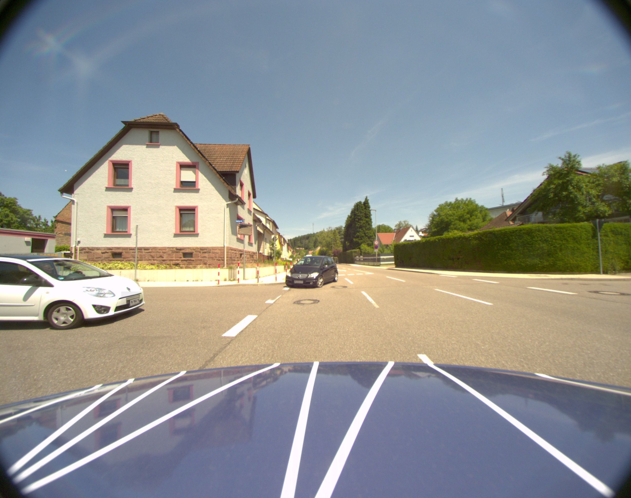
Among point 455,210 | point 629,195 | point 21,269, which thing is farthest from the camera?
point 455,210

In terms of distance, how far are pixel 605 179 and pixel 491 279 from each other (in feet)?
40.7

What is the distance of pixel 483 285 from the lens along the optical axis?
10.2 m

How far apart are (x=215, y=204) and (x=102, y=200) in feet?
21.8

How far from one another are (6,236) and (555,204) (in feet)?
129

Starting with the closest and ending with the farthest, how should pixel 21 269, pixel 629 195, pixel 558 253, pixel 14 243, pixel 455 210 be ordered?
1. pixel 21 269
2. pixel 558 253
3. pixel 629 195
4. pixel 14 243
5. pixel 455 210

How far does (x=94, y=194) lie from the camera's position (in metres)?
13.3

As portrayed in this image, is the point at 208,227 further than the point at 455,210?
No

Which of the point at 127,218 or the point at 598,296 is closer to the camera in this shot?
the point at 598,296

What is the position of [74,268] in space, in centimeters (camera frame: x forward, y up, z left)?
(553, -42, 603)

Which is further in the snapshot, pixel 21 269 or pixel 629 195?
pixel 629 195

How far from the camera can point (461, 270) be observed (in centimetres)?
1599

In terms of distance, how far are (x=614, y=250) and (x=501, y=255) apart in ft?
18.5

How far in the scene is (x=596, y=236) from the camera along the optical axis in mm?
12894

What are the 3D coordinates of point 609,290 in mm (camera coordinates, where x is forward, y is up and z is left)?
(8502, -1482, -11229)

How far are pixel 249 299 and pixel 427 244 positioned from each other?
16560mm

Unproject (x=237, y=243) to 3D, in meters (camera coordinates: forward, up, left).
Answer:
(15.78, 0.59, 5.63)

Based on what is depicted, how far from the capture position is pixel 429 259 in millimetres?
19028

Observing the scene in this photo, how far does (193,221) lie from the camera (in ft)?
46.3

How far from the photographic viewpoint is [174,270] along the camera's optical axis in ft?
43.6

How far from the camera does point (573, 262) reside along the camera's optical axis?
41.9ft

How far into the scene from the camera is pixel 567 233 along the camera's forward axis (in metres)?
12.8

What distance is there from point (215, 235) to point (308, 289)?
7.01 metres
